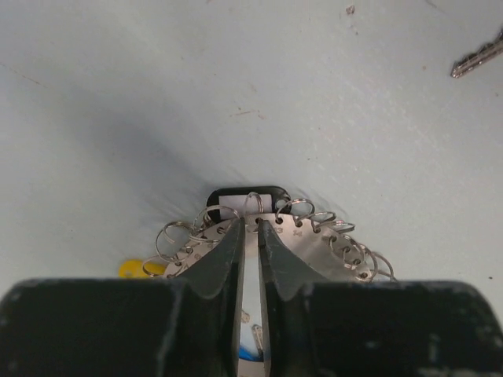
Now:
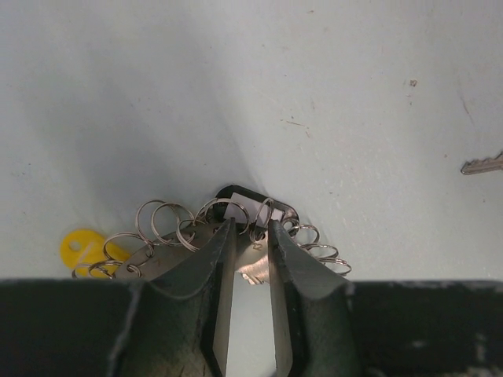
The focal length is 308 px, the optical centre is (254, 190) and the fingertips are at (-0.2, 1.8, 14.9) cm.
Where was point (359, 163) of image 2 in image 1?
[325, 120]
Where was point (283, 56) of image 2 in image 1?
[204, 58]
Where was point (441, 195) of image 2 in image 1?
[435, 111]
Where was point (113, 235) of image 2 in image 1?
[146, 259]
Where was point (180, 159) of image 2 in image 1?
[165, 186]
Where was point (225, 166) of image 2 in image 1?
[203, 176]
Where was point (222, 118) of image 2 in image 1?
[181, 139]
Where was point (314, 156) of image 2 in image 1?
[277, 133]
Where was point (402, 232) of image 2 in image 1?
[402, 166]
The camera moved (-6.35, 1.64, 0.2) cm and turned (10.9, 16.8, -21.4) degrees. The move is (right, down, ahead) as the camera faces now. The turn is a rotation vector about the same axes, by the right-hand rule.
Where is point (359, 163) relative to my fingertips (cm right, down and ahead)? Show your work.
In image 1: (325, 120)
Lens distortion: small
Without the rotation = (325, 120) rotated by (-10.9, -16.8, 21.4) degrees = (244, 193)
Shift in x = 244 - 359 = -115 px
Pixels from centre = 244 - 254 = -10 px
Depth = (focal length · move right - pixels from centre · move ahead) / shift = (308 · (-6.35) - (-10) · 0.2) / (-115) = (-1955.8 - (-2)) / (-115) = -1953.8 / (-115) = 17.0 cm
Right of the camera = (x - centre x) · depth / focal length = (359 - 254) · 17.0 / 308 = 5.8 cm
Down from the camera = (y - centre y) · depth / focal length = (163 - 190) · 17.0 / 308 = -1.5 cm
Offset = (right, down, depth) - fingertips = (5.8, -1.5, 17.0) - (-0.2, 1.8, 14.9) = (6.0, -3.3, 2.1) cm
Between the fingers? no
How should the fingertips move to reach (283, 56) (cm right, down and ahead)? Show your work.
In image 1: (204, 58)
Lens distortion: small
Without the rotation = (204, 58) rotated by (-10.9, -16.8, 21.4) degrees = (156, 90)
Shift in x = 156 - 283 = -127 px
Pixels from centre = 156 - 254 = -98 px
Depth = (focal length · move right - pixels from centre · move ahead) / shift = (308 · (-6.35) - (-98) · 0.2) / (-127) = (-1955.8 - (-19.6)) / (-127) = -1936.2 / (-127) = 15.2 cm
Right of the camera = (x - centre x) · depth / focal length = (283 - 254) · 15.2 / 308 = 1.4 cm
Down from the camera = (y - centre y) · depth / focal length = (56 - 190) · 15.2 / 308 = -6.6 cm
Offset = (right, down, depth) - fingertips = (1.4, -6.6, 15.2) - (-0.2, 1.8, 14.9) = (1.6, -8.4, 0.3) cm
Between the fingers? no
